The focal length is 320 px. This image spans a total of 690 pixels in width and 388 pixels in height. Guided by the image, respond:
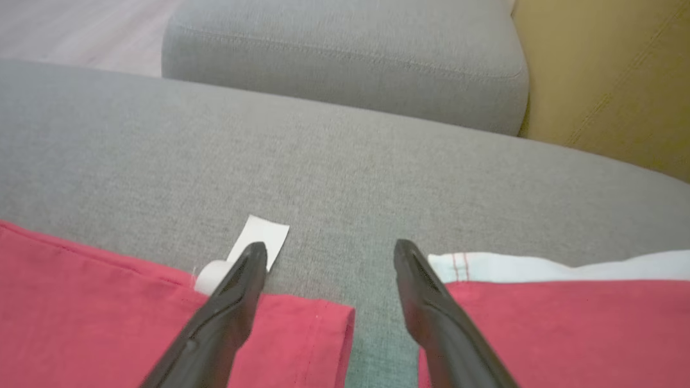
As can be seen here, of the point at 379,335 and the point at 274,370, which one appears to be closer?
the point at 274,370

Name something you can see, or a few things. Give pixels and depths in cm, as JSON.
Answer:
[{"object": "yellow panel", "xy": [639, 65], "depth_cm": 35.1}, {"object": "red hem", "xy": [75, 316], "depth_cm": 13.2}]

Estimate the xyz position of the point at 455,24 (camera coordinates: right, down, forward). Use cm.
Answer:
(15.8, -24.3, 48.6)

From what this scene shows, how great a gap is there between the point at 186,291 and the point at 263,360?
5.2cm

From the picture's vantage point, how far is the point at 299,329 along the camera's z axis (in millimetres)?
139

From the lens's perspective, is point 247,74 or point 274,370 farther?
point 247,74

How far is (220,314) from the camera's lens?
0.075 meters

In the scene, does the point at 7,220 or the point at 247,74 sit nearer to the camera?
the point at 7,220

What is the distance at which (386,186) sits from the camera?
8.69 inches

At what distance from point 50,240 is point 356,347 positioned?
0.171 m

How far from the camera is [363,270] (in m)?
0.171

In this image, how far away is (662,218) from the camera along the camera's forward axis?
0.249 metres

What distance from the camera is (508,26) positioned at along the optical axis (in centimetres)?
52.8

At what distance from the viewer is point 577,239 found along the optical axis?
0.214 meters

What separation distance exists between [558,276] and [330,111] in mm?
220

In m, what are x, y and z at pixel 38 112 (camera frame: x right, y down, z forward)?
(-0.246, -0.067, 0.239)

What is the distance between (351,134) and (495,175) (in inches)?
4.57

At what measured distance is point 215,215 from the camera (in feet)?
0.600
